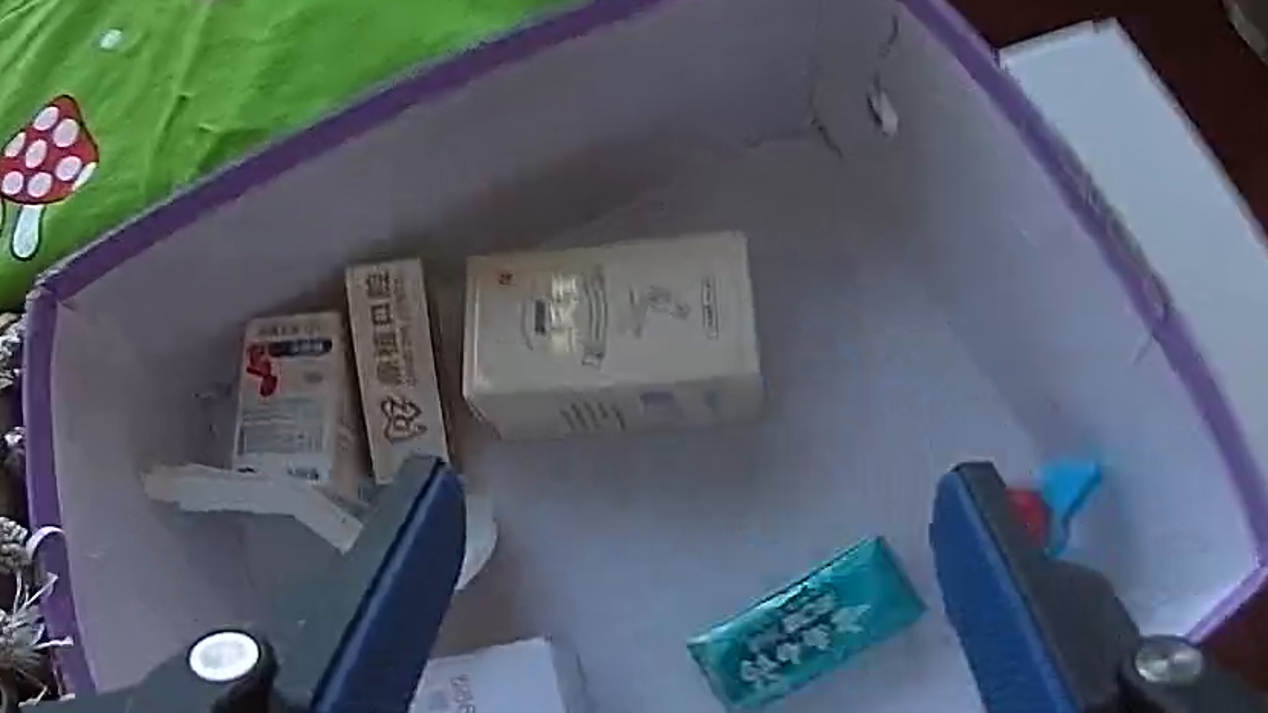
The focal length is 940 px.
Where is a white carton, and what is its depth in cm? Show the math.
Location: (612, 335)
Endpoints: (463, 351), (754, 325)
Size in the image = √((754 - 463)² + (351 - 325)²) = 292 px
Real size ≈ 9.5 cm
Distance = focal length · real size / size in the image = 940 · 9.5 / 292 = 30.6 cm
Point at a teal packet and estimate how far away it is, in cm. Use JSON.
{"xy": [806, 626], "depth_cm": 27.3}
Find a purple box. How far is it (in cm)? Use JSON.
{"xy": [1147, 285], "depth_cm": 22.3}
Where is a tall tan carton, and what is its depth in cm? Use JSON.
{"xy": [401, 366], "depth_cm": 32.5}
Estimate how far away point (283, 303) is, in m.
0.325
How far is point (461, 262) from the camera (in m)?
0.355
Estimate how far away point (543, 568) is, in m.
0.309
